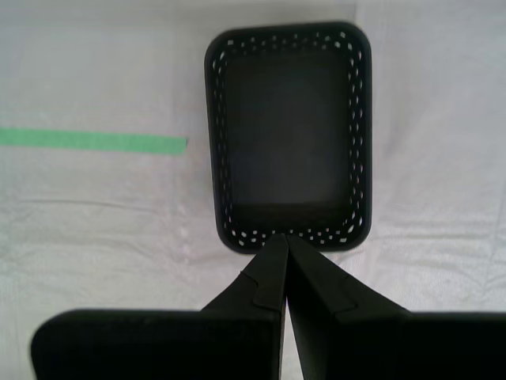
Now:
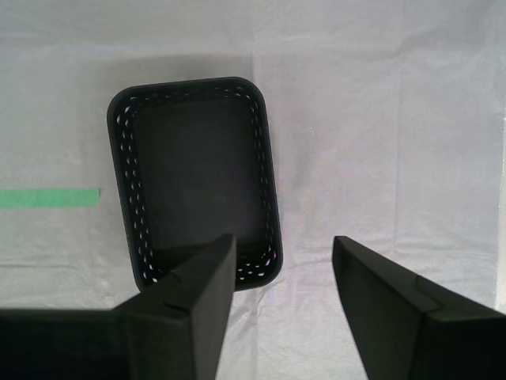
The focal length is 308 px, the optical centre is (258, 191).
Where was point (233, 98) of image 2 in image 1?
[330, 50]
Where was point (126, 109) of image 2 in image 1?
[221, 55]
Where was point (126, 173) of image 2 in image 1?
[216, 120]
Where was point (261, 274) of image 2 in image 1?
[343, 239]
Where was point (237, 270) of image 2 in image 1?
[316, 235]
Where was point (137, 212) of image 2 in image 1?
[222, 163]
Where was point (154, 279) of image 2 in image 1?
[233, 232]
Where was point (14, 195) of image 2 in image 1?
[111, 138]
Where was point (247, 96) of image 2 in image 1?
[349, 46]
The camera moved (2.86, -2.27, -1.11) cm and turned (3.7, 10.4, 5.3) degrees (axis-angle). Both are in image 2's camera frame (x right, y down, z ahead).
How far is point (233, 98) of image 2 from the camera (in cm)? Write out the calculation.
Match in image 1: (330, 50)
Lens distortion: small
Corrected for the turn = (330, 50) rotated by (-3.7, -10.4, -5.3) degrees = (260, 73)
Disparity in x = 260 - 233 = 27 px
Pixels from centre = 260 - 258 = 2 px
Depth = (focal length · move right - pixels from centre · move ahead) / disparity = (308 · 2.86 - 2 · (-1.11)) / 27 = (880.88 - (-2.22)) / 27 = 883.1 / 27 = 32.7 cm
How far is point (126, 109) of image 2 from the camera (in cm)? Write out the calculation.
Match in image 1: (221, 55)
Lens distortion: small
Corrected for the turn = (221, 55) rotated by (-3.7, -10.4, -5.3) degrees = (152, 80)
Disparity in y = 80 - 109 = -29 px
Pixels from centre = 80 - 191 = -111 px
Depth = (focal length · move down - pixels from centre · move ahead) / disparity = (308 · (-2.27) - (-111) · (-1.11)) / (-29) = (-699.16 - 123.21) / (-29) = -822.37 / (-29) = 28.4 cm
